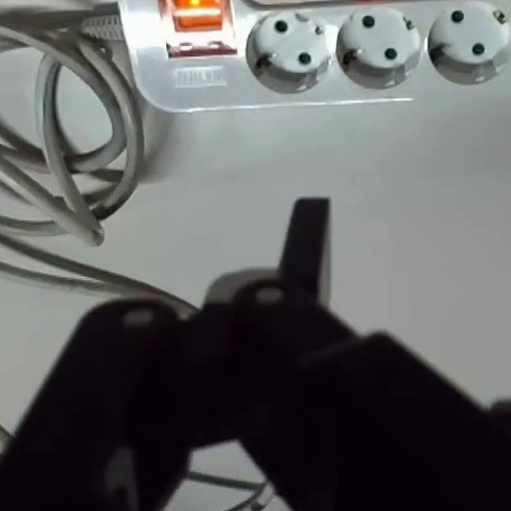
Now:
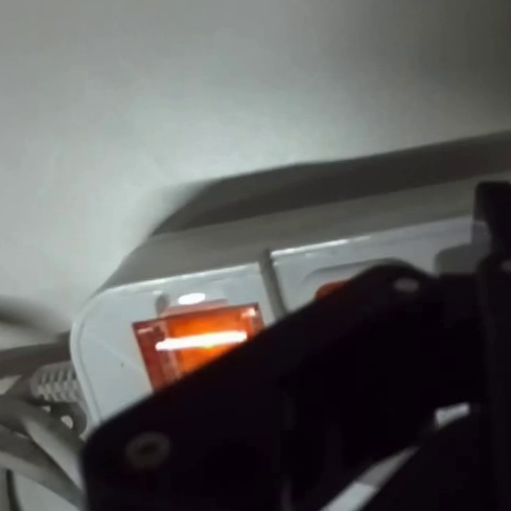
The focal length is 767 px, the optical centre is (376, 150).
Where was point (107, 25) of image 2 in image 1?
out of view
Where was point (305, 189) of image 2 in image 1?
out of view
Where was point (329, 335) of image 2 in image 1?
on the gripper
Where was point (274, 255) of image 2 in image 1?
out of view
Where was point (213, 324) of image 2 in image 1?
out of view
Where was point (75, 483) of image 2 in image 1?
on the gripper
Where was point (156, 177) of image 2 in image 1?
out of view
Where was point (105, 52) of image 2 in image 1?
out of view
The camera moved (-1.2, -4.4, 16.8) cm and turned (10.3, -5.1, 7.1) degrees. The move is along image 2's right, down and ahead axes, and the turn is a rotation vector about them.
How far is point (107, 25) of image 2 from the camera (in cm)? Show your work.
Match in image 1: out of view, so can't triangulate
Estimated depth ≈ 20.8 cm
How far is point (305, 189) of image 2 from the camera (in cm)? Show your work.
Match in image 1: out of view, so can't triangulate
Estimated depth ≈ 21.7 cm
